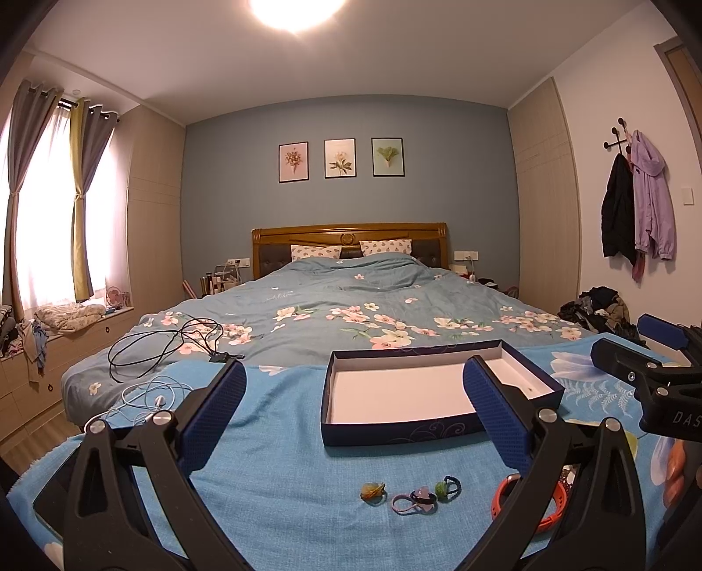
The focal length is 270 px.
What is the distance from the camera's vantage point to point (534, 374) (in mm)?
315

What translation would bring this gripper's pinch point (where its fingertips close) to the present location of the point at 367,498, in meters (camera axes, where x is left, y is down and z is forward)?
(-0.012, 0.144, 0.042)

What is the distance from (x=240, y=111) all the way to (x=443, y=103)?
7.062ft

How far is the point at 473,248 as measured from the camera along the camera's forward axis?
96.54 inches

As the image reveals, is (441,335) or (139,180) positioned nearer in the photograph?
(441,335)

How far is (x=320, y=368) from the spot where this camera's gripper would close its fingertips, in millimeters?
321

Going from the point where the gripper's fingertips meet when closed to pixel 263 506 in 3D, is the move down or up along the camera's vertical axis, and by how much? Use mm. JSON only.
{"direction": "down", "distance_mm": 148}

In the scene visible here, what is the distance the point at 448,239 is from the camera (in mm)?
2436

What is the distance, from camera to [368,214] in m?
2.431

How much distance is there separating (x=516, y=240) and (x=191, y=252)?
3.447 meters

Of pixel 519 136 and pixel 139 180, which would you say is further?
pixel 519 136

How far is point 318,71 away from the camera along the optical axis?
179.6cm

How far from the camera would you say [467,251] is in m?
2.458

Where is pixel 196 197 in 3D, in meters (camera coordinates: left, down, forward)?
(1.685, -0.915, 2.442)

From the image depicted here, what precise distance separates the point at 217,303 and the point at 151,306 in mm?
1500

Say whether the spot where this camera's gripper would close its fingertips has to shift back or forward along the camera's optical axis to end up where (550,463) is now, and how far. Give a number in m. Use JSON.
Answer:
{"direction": "back", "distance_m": 0.089}

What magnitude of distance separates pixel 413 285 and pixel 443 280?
22.3 centimetres

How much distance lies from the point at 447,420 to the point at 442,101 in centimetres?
295.9

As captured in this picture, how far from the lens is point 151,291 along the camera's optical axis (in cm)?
204.3

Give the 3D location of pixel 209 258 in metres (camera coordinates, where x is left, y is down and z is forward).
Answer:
(1.516, -0.265, 2.535)

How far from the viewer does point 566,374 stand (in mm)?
317

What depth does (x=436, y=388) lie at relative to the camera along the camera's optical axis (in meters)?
0.347

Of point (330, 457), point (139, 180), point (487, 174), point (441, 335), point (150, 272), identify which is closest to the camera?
point (330, 457)

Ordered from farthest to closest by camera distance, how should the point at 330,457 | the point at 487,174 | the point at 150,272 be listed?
the point at 487,174, the point at 150,272, the point at 330,457

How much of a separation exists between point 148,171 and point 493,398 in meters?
2.891

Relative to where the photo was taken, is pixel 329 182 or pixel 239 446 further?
pixel 329 182

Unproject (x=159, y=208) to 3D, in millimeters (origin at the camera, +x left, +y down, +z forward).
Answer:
(1932, -741, 2108)
